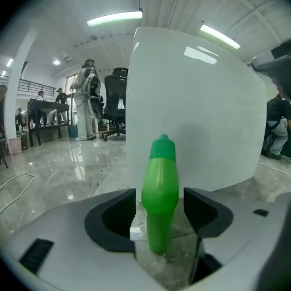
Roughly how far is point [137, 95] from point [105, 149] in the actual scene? 836mm
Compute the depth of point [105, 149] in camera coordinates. 909mm
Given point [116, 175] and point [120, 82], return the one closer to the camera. point [116, 175]
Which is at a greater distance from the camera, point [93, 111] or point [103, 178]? point [93, 111]
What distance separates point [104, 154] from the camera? 747mm
